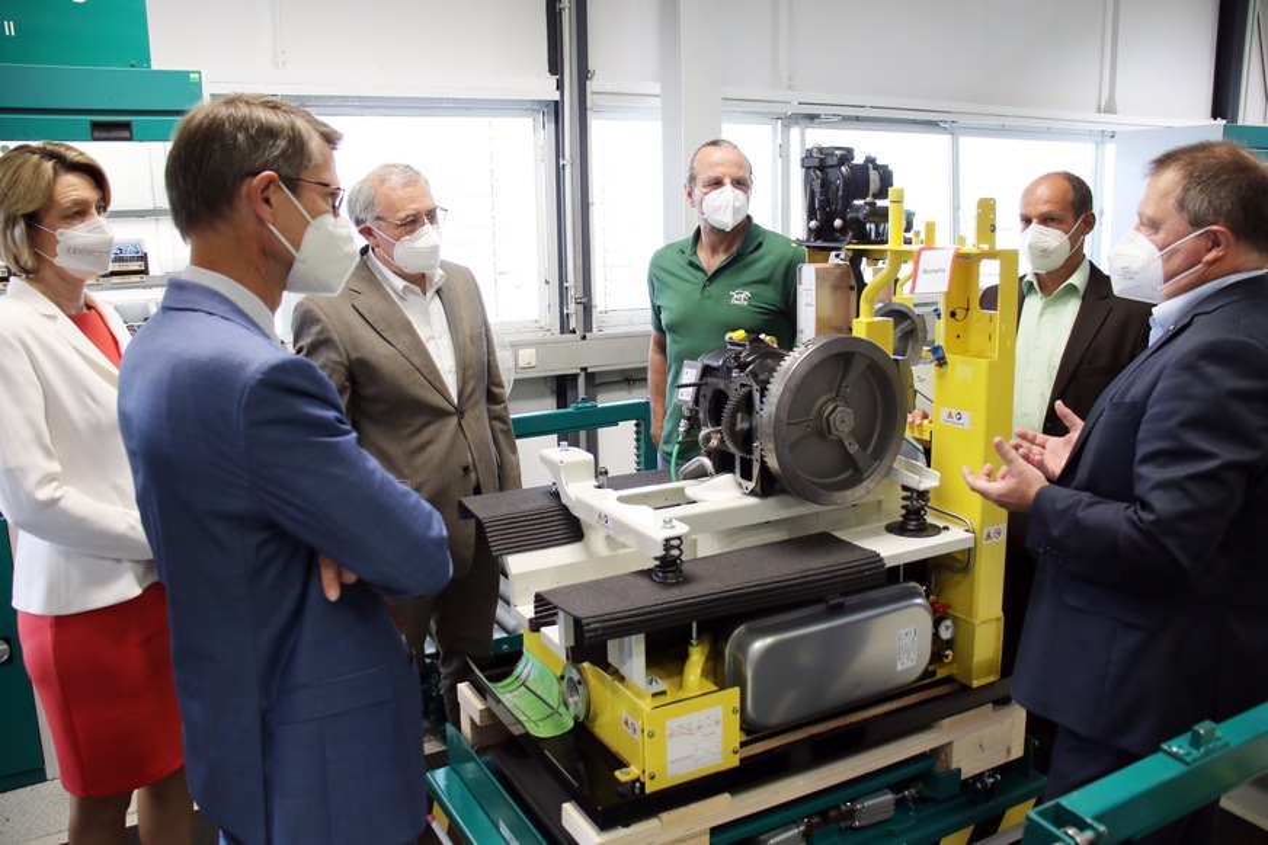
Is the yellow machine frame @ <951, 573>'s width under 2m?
Yes
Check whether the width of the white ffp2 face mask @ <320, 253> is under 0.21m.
Yes
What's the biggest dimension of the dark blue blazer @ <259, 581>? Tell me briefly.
Probably 0.8m.
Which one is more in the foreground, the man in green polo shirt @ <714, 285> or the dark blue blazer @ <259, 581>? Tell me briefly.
The dark blue blazer.
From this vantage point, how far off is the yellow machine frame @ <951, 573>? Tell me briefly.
Somewhere near 2.2m.
